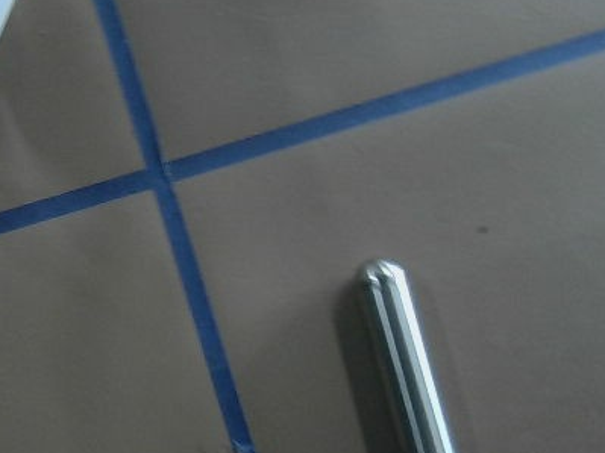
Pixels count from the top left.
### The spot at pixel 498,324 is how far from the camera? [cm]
The distance from the camera to the spot at pixel 498,324 is 33.7 centimeters.

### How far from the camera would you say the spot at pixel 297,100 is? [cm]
From where the picture was taken, the spot at pixel 297,100 is about 33.4 centimeters away.

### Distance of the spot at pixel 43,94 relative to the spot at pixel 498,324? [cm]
Straight-line distance, the spot at pixel 498,324 to the spot at pixel 43,94: 23.8 centimeters.

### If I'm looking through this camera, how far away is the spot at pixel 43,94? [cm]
From the lens, the spot at pixel 43,94 is about 32.4 centimeters away.

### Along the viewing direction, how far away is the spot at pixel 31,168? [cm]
The distance between the lens and the spot at pixel 31,168 is 32.1 centimeters.

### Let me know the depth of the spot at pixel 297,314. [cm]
In camera coordinates, the spot at pixel 297,314 has a depth of 32.9 centimeters.

